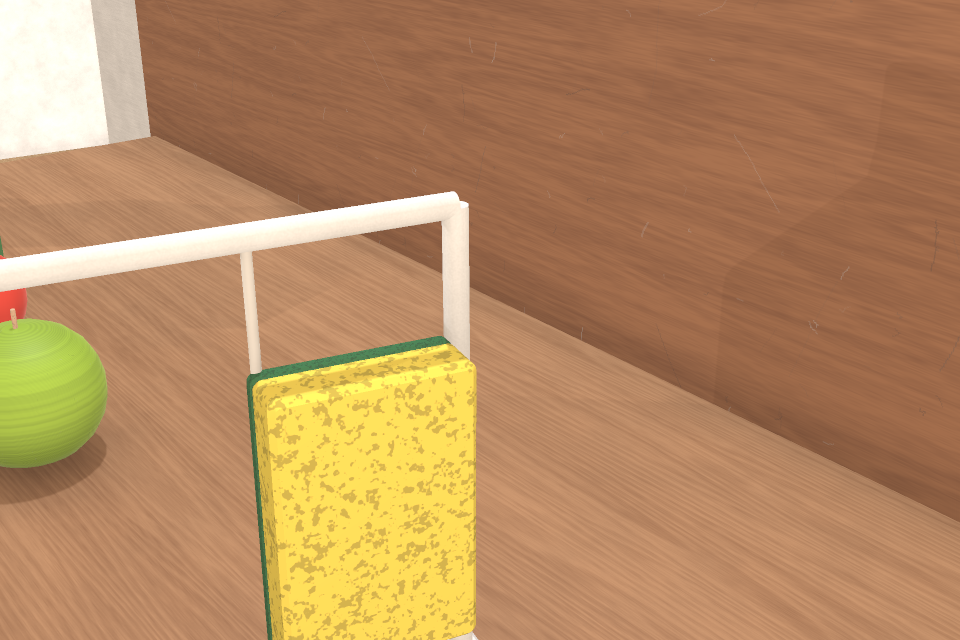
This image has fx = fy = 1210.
The surface at (0,65) and the surface at (497,503): distance? Answer: 3.725 metres
Along the viewing direction, how far away is the surface at (313,521)? Answer: 0.382 metres
Tell me: the sponge at (367,493) or the surface at (542,441), which is nearer the camera? Answer: The sponge at (367,493)
please estimate depth for the surface at (15,328) Answer: 0.615 metres
Figure out the depth difference between the surface at (1,138) and the closer surface at (497,503) Answer: 3.345 metres
what's the real distance the sponge at (367,493) to the surface at (542,441) Answer: 0.278 metres
What's the as-the-crow-flies distance from the surface at (15,328) to the surface at (313,521)? Answer: 0.302 metres
Could you estimate how far the surface at (0,65) is from the camera? Answer: 3.866 metres
